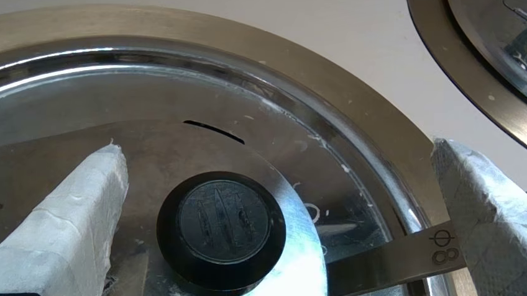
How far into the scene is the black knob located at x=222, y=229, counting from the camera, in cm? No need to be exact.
Approx. 14 cm

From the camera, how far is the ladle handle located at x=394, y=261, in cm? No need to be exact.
Approx. 14 cm

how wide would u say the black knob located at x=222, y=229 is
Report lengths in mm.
Approx. 43 mm

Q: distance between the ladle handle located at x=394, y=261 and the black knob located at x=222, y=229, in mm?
Approx. 61 mm

